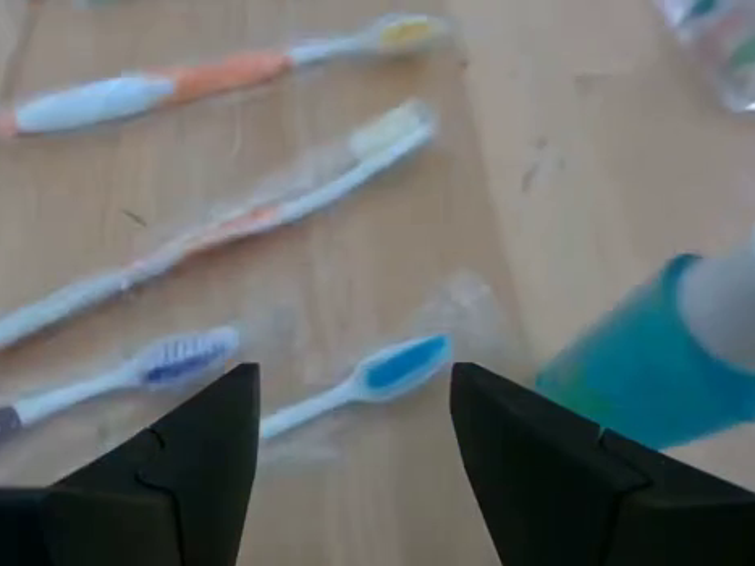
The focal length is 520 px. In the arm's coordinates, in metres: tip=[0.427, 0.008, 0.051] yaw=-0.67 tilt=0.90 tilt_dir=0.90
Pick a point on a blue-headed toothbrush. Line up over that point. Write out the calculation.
Blue-headed toothbrush: at (354, 384)
Where the gripper would land: (341, 444)
Gap right in the picture ~ 0.005 m
Gap up in the picture ~ 0.018 m
Picture right, in the arm's axes = (cos(yaw), sin(yaw)) = (cos(-0.67), sin(-0.67)) = (0.784, -0.621)
Picture up, in the arm's axes = (-sin(yaw), cos(yaw)) = (0.621, 0.784)
Move = gap right * picture right + gap up * picture up = 0.005 * (0.784, -0.621) + 0.018 * (0.621, 0.784) = (0.015, 0.011) m
Target = tip + move = (0.427, 0.008) + (0.015, 0.011) = (0.442, 0.019) m
Length of the move = sqrt(0.015**2 + 0.011**2) = 0.019 m
Already lined up (within 0.02 m)? 0.019 < 0.02, so yes
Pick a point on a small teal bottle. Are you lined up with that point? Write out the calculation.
Small teal bottle: at (666, 359)
Where the gripper would land: (341, 444)
Gap right in the picture ~ 0.061 m
Gap up in the picture ~ 0.002 m
Picture right, in the arm's axes = (cos(yaw), sin(yaw)) = (cos(-0.67), sin(-0.67)) = (0.784, -0.621)
Picture up, in the arm's axes = (-sin(yaw), cos(yaw)) = (0.621, 0.784)
Move = gap right * picture right + gap up * picture up = 0.061 * (0.784, -0.621) + 0.002 * (0.621, 0.784) = (0.049, -0.036) m
Target = tip + move = (0.427, 0.008) + (0.049, -0.036) = (0.476, -0.028) m
Length of the move = sqrt(0.049**2 + (-0.036)**2) = 0.061 m
Lined up (within 0.02 m)? 0.061 >= 0.02, so no
